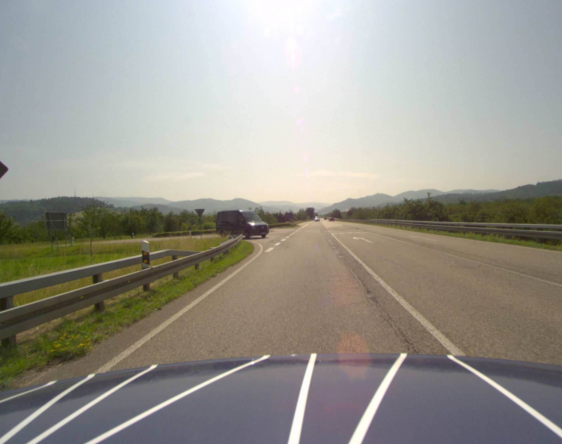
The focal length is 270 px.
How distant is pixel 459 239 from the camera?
48.4ft

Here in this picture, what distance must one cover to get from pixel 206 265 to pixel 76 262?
44.0 feet

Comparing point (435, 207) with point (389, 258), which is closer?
point (389, 258)

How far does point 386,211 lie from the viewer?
48558 mm

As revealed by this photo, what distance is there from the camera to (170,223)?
6536 centimetres

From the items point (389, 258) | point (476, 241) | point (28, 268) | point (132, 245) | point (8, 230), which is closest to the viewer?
point (389, 258)

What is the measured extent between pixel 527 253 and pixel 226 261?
37.5 feet

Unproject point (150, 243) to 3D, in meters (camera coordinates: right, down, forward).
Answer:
(-12.18, 2.05, 27.29)

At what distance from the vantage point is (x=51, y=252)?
28707 mm

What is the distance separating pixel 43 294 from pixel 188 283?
330 cm

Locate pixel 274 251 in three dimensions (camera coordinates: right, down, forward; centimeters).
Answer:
(-21, 151, 1400)

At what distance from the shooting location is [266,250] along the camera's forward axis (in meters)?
14.4

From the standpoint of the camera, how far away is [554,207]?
85.2ft

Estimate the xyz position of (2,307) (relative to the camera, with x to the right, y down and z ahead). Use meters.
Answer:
(-3.23, 1.00, 3.58)

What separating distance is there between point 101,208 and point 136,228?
15405mm

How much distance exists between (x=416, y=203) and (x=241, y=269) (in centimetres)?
3670

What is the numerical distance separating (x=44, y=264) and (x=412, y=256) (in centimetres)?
2036

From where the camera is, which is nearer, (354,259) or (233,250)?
(354,259)

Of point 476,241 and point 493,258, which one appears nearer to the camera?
point 493,258

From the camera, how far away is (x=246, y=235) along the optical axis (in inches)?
909

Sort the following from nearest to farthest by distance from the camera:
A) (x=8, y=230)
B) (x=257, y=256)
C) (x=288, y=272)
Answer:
(x=288, y=272) → (x=257, y=256) → (x=8, y=230)

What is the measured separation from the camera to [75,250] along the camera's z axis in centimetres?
2806

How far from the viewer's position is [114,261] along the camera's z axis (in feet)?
63.4
